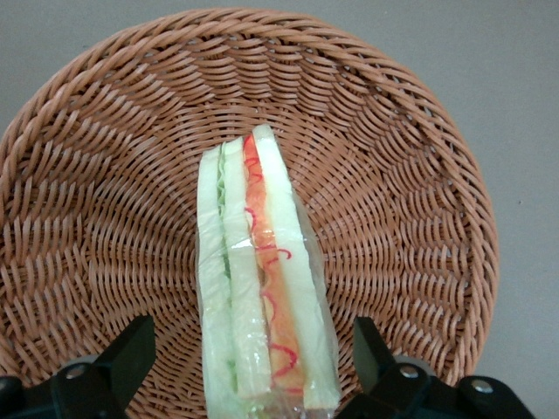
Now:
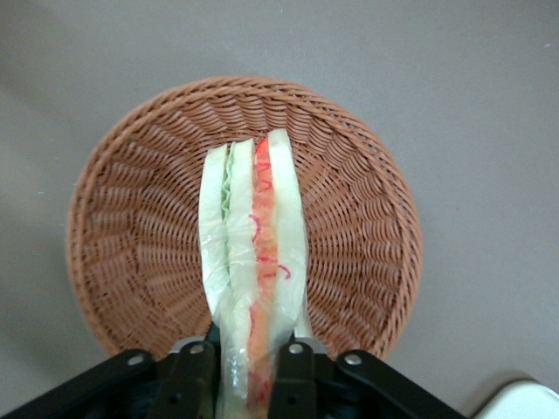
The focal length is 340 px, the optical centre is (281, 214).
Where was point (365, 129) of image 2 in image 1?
[414, 83]
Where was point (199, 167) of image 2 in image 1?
[176, 151]
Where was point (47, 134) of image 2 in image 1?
out of view
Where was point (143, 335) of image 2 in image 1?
hidden
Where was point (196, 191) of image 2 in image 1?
[173, 185]
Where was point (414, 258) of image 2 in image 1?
[488, 267]
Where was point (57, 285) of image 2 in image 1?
out of view
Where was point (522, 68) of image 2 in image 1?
out of view
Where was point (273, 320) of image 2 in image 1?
moved
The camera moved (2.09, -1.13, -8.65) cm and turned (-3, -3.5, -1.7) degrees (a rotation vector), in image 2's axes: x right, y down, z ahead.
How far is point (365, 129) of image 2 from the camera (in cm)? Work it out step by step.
Same point in image 1: (414, 83)
Lens distortion: small
With the camera's turn undone = (414, 83) rotated by (3, 3.5, 1.7) degrees = (446, 63)
Parallax in x = 446 - 365 = 81 px
Pixels from centre = 446 - 281 = 165 px
Depth = (focal length × move right - pixels from centre × move ahead) / parallax = (340 × 2.09 - 165 × (-8.65)) / 81 = (710.6 - (-1427.25)) / 81 = 2137.85 / 81 = 26.4 cm
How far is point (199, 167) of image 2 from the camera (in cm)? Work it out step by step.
Same point in image 1: (176, 151)
Lens distortion: small
With the camera's turn undone = (176, 151) rotated by (3, 3.5, 1.7) degrees = (199, 131)
Parallax in y = 131 - 167 = -36 px
Pixels from centre = 131 - 214 = -83 px
Depth = (focal length × move down - pixels from centre × move ahead) / parallax = (340 × (-1.13) - (-83) × (-8.65)) / (-36) = (-384.2 - 717.95) / (-36) = -1102.15 / (-36) = 30.6 cm
